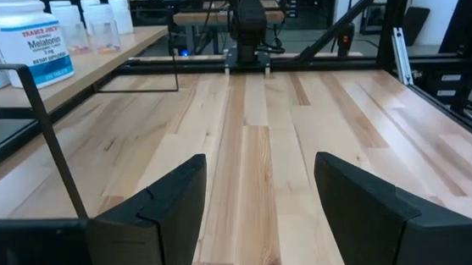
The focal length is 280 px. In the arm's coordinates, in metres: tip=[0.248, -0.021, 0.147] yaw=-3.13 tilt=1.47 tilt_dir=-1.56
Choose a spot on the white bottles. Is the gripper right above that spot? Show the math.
White bottles: pixel (30, 43)
Where the gripper would land: below the picture
Offset right in the picture ≈ -0.196 m
Offset up in the picture ≈ 0.160 m
Picture right, in the arm's axes = (cos(yaw), sin(yaw)) = (cos(-3.13), sin(-3.13)) = (-1.000, -0.012)
Picture up, in the arm's axes = (-sin(yaw), cos(yaw)) = (0.012, -1.000)
Move = offset right × picture right + offset up × picture up = -0.196 × (-1.000, -0.012) + 0.160 × (0.012, -1.000) = (0.198, -0.158) m
New position = tip + move = (0.248, -0.021) + (0.198, -0.158) = (0.446, -0.179) m
Length of the move = √(0.198² + (-0.158)²) = 0.253 m
Lined up (within 0.02 m)? 0.253 ≥ 0.02, so no
